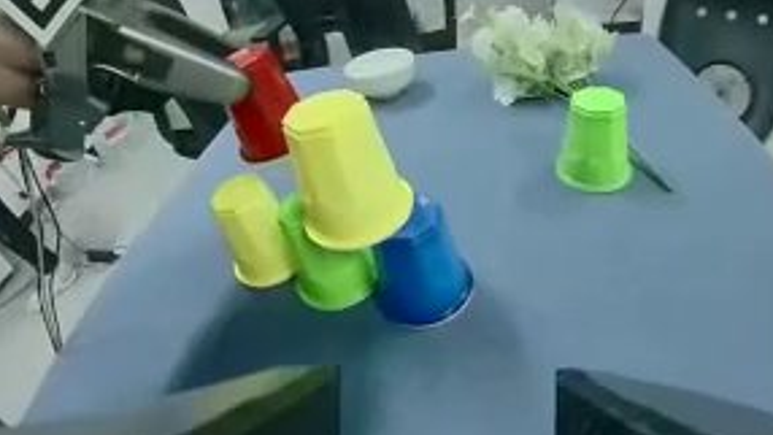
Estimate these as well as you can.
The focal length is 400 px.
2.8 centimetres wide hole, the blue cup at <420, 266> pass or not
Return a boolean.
False
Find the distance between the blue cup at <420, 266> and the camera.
The blue cup at <420, 266> appears at a camera distance of 26.3 centimetres.
